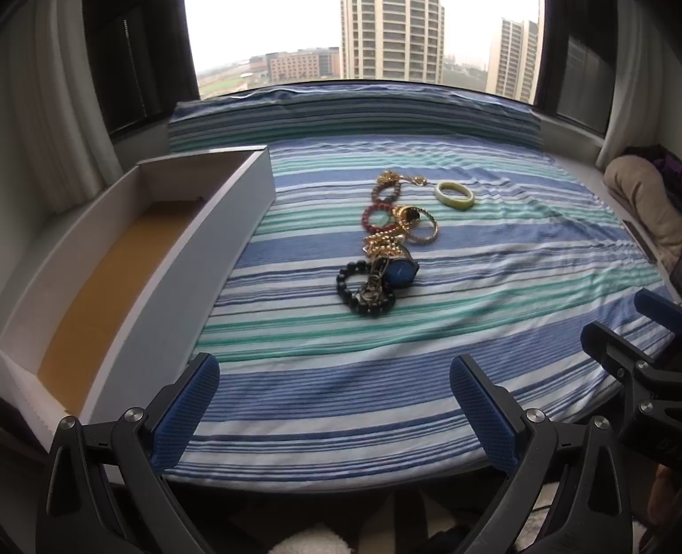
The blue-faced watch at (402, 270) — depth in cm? 31.1
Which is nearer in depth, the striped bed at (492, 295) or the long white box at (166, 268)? long white box
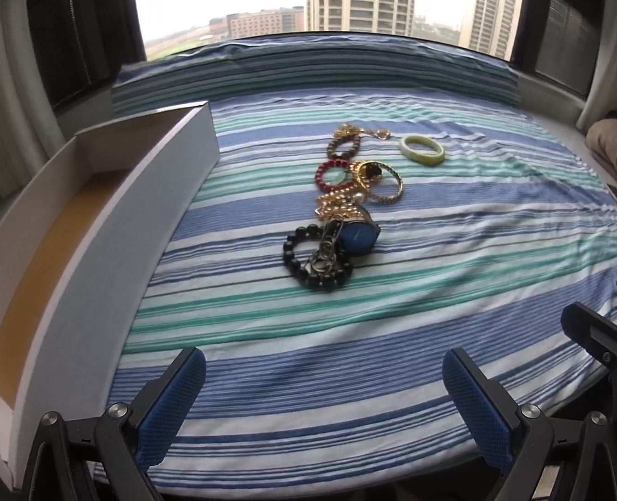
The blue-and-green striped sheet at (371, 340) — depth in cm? 22.7
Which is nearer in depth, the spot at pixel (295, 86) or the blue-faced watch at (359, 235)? blue-faced watch at (359, 235)
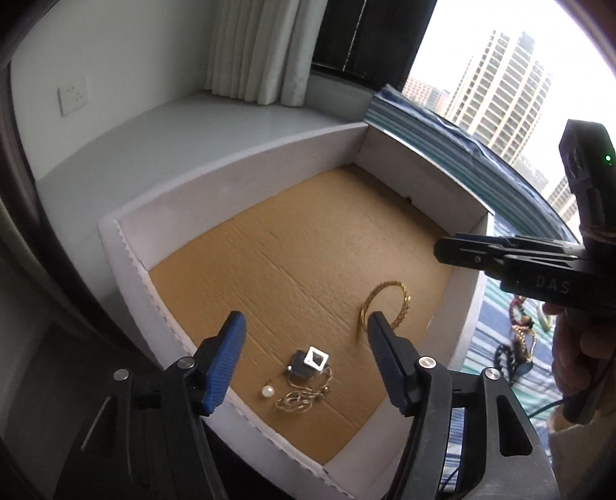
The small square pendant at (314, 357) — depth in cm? 21.6
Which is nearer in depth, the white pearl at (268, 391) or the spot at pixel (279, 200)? white pearl at (268, 391)
